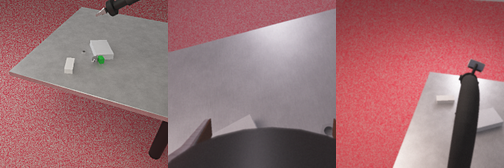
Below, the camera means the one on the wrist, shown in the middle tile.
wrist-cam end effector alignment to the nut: 9.3 centimeters to the right, 14.2 centimeters down
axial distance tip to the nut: 24.0 centimeters
